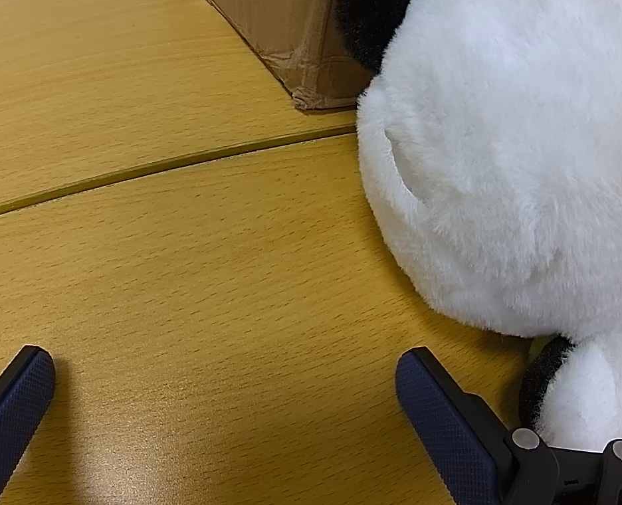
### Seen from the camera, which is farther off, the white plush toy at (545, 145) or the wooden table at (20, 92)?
the wooden table

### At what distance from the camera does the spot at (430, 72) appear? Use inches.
3.9 in

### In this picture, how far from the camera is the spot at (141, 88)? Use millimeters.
187 mm

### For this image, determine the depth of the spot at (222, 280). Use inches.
5.4 in

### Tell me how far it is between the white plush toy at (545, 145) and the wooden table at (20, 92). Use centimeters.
24.3 cm

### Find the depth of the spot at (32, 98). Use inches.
6.8 in

